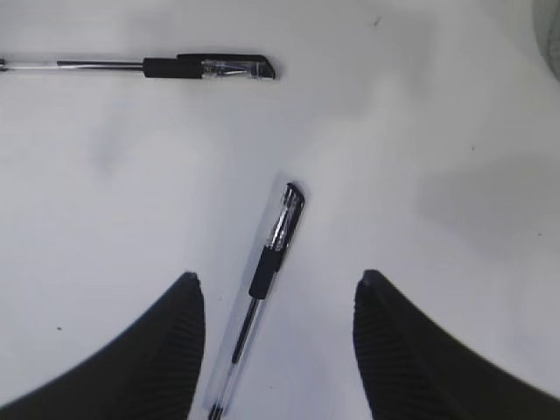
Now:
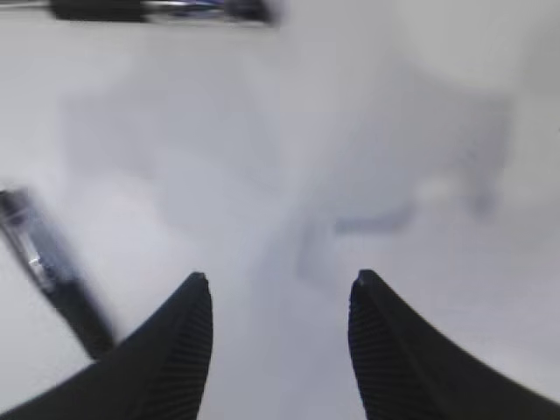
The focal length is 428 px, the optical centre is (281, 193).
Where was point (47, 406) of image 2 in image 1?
on the gripper
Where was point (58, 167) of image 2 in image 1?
[143, 166]
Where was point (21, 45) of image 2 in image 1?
[125, 91]
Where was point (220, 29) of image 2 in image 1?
[245, 82]
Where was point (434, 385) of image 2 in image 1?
on the gripper
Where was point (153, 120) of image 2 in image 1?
[203, 136]
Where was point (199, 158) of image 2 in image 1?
[231, 160]
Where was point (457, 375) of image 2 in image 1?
on the gripper
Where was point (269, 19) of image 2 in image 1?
[275, 76]
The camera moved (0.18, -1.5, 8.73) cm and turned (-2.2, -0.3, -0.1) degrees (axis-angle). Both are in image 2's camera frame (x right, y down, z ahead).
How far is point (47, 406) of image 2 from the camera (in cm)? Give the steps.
In image 1: it moves with the camera, so can't triangulate
Estimated depth ~ 6.2 cm
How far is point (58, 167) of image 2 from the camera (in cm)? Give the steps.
In image 1: (143, 166)
Lens distortion: small
Corrected for the turn = (143, 166) rotated by (2.2, 0.3, 0.1) degrees = (145, 149)
Parallax in x = 145 - 58 = 87 px
Pixels from centre = 145 - 281 = -136 px
Depth = (focal length * move right - pixels from centre * move ahead) / parallax = (428 * 0.18 - (-136) * 8.73) / 87 = (77.04 - (-1187.28)) / 87 = 1264.32 / 87 = 14.5 cm
